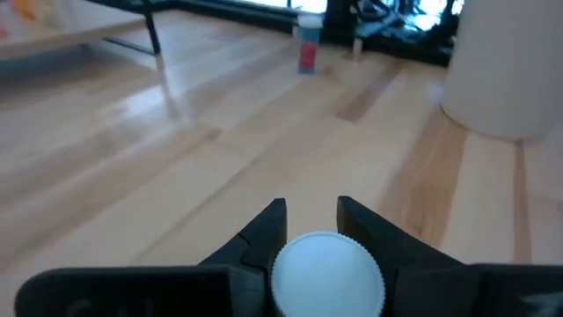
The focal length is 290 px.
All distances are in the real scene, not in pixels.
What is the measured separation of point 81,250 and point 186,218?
0.180 feet

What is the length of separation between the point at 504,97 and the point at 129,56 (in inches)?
16.79

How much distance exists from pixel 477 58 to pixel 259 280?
0.267 m

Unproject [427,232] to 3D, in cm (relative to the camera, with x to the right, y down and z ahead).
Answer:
(8.4, 4.2, 16.7)

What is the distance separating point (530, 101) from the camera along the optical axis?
22.9 centimetres

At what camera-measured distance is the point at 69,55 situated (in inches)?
14.71

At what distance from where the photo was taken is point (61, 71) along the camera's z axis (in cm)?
33.2

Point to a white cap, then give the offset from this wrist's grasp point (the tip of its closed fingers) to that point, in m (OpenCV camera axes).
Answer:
(325, 273), offset (-0.001, 0.005, -0.048)

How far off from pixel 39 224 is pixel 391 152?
240mm

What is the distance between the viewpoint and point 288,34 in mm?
489

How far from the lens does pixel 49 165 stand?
7.95 inches

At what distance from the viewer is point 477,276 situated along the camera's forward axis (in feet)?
0.121

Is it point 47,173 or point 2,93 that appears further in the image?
point 2,93

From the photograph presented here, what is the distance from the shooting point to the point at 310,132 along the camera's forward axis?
249 mm

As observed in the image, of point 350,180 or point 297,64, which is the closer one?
point 350,180

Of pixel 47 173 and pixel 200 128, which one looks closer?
pixel 47 173

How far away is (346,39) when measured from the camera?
17.00 inches

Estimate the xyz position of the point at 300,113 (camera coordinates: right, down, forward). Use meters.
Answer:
(0.015, -0.046, 0.274)
